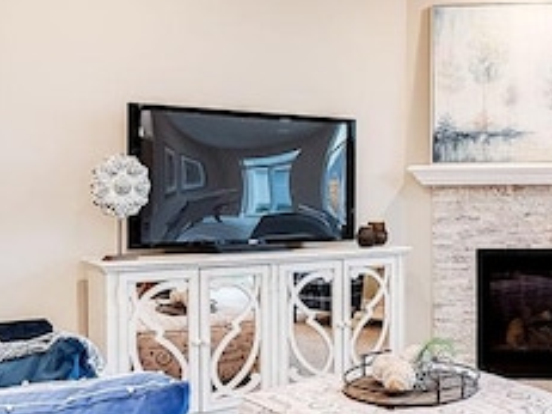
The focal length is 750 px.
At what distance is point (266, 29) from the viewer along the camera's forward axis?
4.39 m

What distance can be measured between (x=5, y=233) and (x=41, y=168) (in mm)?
333

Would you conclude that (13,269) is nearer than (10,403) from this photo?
No

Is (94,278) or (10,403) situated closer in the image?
(10,403)

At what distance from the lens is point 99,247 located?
4049 mm

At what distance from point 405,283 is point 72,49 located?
7.00 feet

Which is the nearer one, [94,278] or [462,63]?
[94,278]

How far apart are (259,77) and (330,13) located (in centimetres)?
63

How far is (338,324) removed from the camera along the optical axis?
13.5 feet

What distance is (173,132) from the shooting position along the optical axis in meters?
4.00

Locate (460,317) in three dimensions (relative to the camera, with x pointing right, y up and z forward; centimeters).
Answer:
(116, -70, 465)

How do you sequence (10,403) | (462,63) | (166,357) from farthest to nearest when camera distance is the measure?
(462,63)
(166,357)
(10,403)

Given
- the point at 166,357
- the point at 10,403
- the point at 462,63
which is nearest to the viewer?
the point at 10,403

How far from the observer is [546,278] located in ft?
15.2

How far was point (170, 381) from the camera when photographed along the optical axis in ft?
4.40

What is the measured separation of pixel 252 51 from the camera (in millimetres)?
4356

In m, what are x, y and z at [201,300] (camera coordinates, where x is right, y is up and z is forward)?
(-0.32, -0.45, 3.83)

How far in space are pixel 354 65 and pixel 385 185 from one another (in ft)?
2.50

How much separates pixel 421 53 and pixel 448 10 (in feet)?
1.05

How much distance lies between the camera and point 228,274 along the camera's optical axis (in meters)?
3.89

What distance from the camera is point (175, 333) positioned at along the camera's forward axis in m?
3.84

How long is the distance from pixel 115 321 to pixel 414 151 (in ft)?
6.82

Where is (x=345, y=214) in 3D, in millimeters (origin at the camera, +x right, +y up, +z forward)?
(420, -41, 4436)
